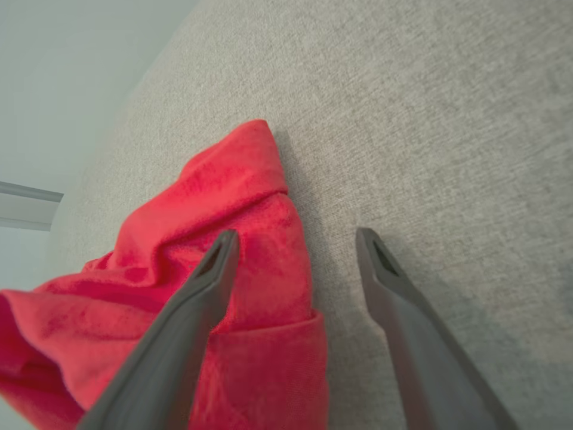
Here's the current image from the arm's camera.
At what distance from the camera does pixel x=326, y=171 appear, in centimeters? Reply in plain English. Along the camera's viewing axis, pixel x=326, y=171 is 12.4 cm out.
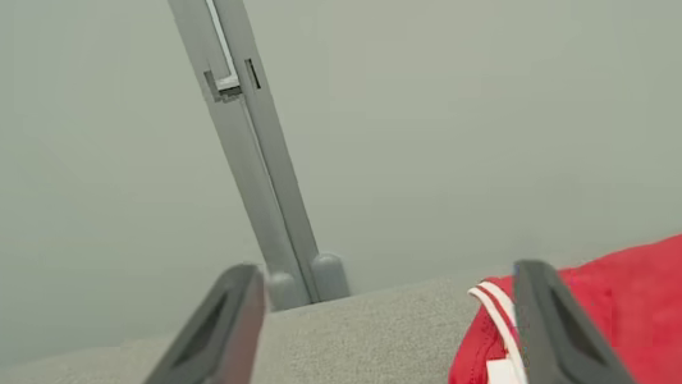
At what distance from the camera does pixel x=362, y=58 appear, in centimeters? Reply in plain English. Along the camera's viewing axis, pixel x=362, y=58 is 69.9 cm out.
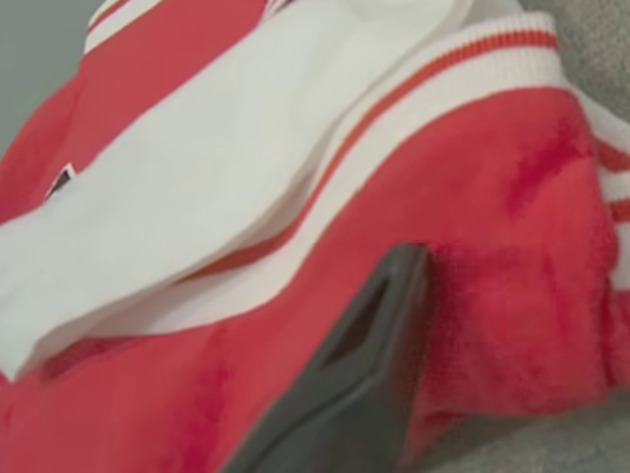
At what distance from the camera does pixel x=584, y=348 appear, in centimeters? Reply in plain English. Along the camera's viewing axis, pixel x=584, y=348 is 8.5 cm out.
